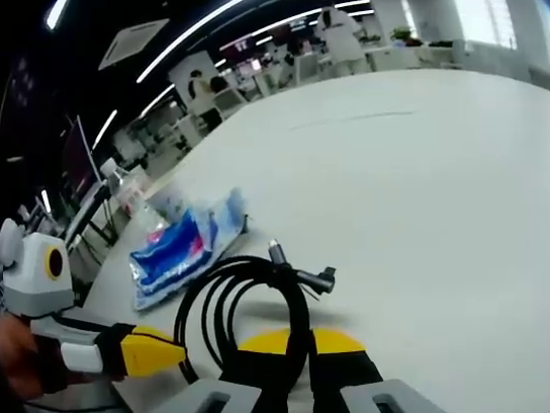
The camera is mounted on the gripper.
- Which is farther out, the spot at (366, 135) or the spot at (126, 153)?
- the spot at (126, 153)
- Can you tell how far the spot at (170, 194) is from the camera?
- ~30.6 centimetres
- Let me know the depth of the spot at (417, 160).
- ~22.8 centimetres
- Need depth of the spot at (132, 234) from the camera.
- ~46.1 centimetres
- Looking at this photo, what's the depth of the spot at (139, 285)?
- ~24.8 centimetres
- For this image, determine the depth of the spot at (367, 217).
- ~19.7 centimetres
